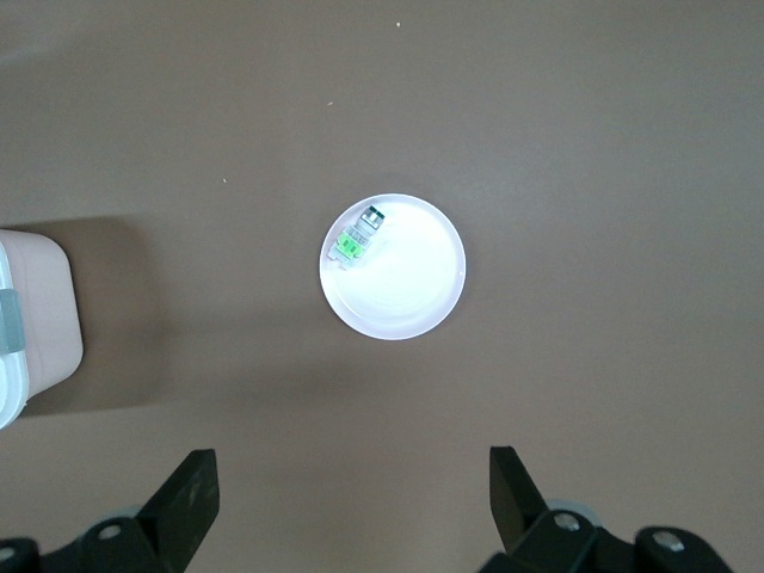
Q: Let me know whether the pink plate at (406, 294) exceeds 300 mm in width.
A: no
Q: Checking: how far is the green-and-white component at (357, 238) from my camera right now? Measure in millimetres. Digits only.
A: 568
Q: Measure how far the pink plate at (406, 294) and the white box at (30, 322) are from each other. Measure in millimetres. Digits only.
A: 427
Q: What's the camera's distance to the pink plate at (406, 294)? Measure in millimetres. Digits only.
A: 599
